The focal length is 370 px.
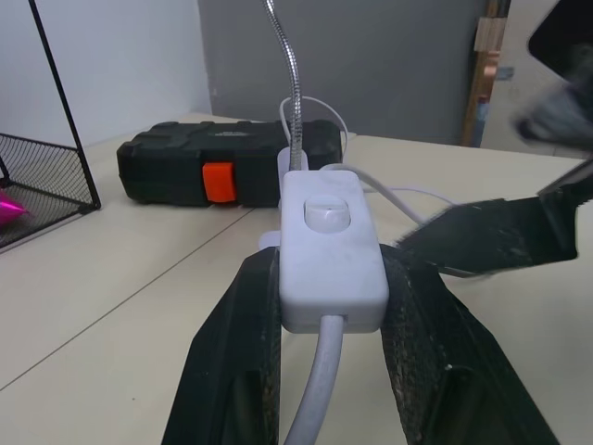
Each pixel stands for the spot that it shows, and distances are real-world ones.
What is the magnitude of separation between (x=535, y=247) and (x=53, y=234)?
1.327 ft

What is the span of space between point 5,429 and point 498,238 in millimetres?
253

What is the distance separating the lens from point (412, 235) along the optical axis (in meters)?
0.128

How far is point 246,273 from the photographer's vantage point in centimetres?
7.8

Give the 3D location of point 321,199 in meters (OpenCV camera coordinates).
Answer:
(0.006, -0.006, 0.095)

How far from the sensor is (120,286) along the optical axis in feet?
0.941

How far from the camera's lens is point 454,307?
67mm

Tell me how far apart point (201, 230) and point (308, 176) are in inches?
10.67

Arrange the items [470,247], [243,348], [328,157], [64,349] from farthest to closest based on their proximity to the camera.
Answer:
[328,157] > [64,349] > [470,247] > [243,348]

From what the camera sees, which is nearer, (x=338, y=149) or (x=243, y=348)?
(x=243, y=348)

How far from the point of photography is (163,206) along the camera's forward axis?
40.7 centimetres

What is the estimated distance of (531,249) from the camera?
122mm

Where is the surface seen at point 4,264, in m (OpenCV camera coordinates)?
(-0.259, 0.036, 0.318)

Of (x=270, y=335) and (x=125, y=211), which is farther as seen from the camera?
(x=125, y=211)

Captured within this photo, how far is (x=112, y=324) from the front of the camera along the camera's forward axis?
0.824 ft

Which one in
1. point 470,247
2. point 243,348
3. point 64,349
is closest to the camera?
point 243,348

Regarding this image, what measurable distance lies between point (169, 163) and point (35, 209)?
170 millimetres

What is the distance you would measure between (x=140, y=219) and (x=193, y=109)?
54.5 centimetres

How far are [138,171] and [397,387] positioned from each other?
38.4 centimetres

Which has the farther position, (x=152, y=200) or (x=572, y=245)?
(x=152, y=200)

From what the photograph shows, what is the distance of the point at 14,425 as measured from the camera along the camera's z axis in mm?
191

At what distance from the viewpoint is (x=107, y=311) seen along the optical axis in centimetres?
26.3

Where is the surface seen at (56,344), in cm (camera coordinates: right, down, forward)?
(-15.9, 7.9, 23.7)
